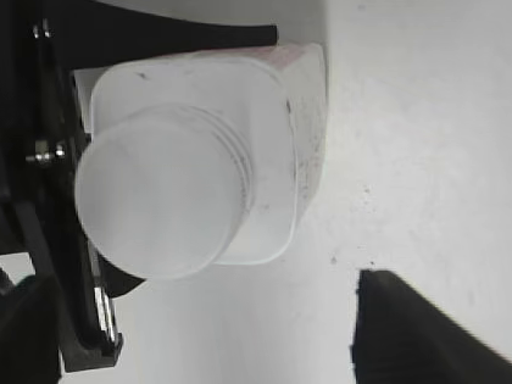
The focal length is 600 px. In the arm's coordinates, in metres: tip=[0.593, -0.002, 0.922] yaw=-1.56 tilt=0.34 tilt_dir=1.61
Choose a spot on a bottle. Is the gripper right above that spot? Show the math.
Bottle: pixel (278, 154)
Going straight down, the gripper lands at: (264, 214)
Gap right in the image ~ 0.001 m
Gap up in the image ~ 0.015 m
Image right, in the arm's axes = (cos(yaw), sin(yaw)) = (cos(-1.56), sin(-1.56)) = (0.011, -1.000)
Image up, in the arm's axes = (-sin(yaw), cos(yaw)) = (1.000, 0.011)
Move = gap right * image right + gap up * image up = 0.001 * (0.011, -1.000) + 0.015 * (1.000, 0.011) = (0.015, -0.001) m
Target = tip + move = (0.593, -0.002) + (0.015, -0.001) = (0.608, -0.003) m
Length of the move = sqrt(0.015**2 + (-0.001)**2) = 0.015 m
Lined up (within 0.02 m)? 0.015 < 0.02, so yes
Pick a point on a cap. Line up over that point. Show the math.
Cap: pixel (160, 190)
Going straight down, the gripper lands at: (264, 214)
Gap right in the image ~ -0.021 m
Gap up in the image ~ 0.013 m
Image right, in the arm's axes = (cos(yaw), sin(yaw)) = (cos(-1.56), sin(-1.56)) = (0.011, -1.000)
Image up, in the arm's axes = (-sin(yaw), cos(yaw)) = (1.000, 0.011)
Move = gap right * image right + gap up * image up = -0.021 * (0.011, -1.000) + 0.013 * (1.000, 0.011) = (0.013, 0.021) m
Target = tip + move = (0.593, -0.002) + (0.013, 0.021) = (0.606, 0.019) m
Length of the move = sqrt(0.013**2 + 0.021**2) = 0.025 m
Lined up to begin with (within 0.02 m)? 0.025 >= 0.02, so no
